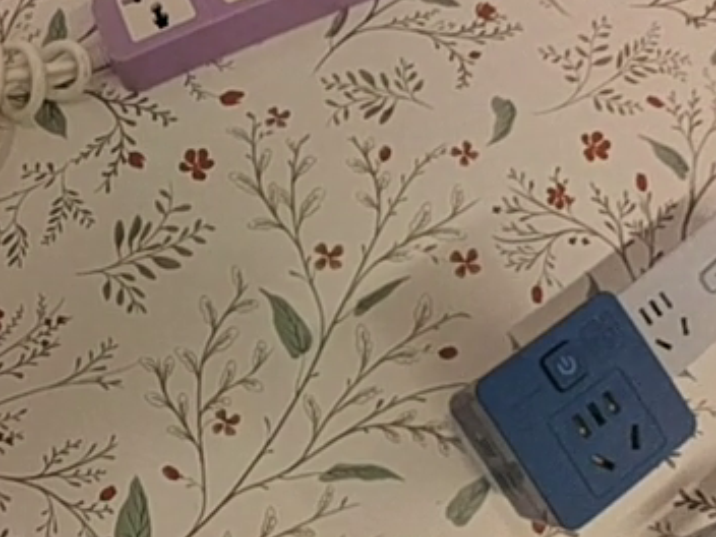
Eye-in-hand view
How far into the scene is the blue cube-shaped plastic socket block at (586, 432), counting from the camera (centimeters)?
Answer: 21.0 cm
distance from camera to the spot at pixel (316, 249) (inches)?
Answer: 12.4 in
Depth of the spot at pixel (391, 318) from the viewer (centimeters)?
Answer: 30.7 cm
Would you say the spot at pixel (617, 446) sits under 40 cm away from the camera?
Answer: yes
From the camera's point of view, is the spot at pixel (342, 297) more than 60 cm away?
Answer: no
